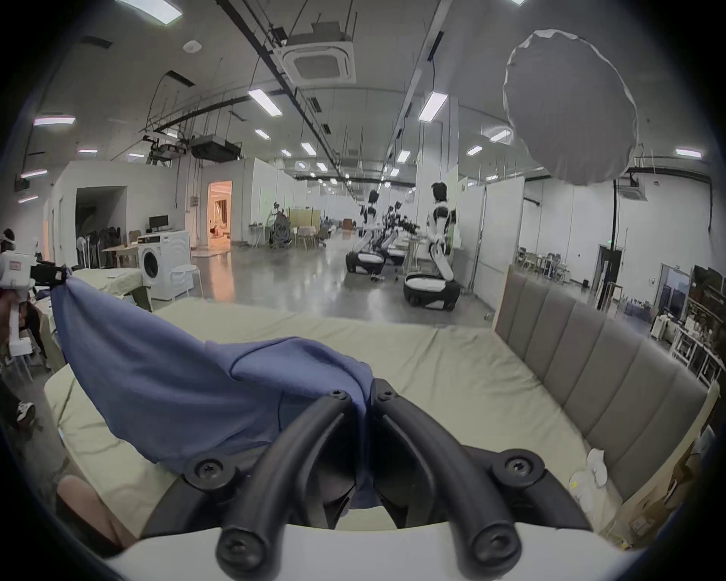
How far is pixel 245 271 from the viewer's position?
3.84 metres

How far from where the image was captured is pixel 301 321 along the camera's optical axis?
1.03 meters

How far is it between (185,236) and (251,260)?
2555mm

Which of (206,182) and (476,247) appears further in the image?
(206,182)

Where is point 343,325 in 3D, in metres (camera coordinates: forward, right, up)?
(1.037, -0.096, -0.169)

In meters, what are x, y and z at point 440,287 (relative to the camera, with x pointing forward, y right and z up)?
(2.481, 0.937, 0.037)

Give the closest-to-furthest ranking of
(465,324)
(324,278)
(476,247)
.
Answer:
(465,324) < (476,247) < (324,278)

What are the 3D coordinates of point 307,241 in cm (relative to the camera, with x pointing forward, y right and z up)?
(715.6, -189.1, 169.8)

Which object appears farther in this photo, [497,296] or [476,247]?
[476,247]

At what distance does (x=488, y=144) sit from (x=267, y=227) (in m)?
8.90

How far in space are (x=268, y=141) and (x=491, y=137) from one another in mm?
8806

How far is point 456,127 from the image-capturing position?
4.72 m

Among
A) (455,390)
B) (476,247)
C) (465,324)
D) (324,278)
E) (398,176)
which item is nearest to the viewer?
(455,390)

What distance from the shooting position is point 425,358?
813 mm

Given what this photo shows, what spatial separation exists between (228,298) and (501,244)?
365.6 centimetres

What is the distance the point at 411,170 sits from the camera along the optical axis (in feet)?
25.38

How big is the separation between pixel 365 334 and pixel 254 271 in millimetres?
3680

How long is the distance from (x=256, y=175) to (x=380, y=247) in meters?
5.10

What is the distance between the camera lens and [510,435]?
416 mm

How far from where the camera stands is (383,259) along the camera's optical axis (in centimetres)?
405.5

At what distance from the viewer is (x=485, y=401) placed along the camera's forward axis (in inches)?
22.13

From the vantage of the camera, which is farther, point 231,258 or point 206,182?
point 206,182

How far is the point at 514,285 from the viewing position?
0.92 meters
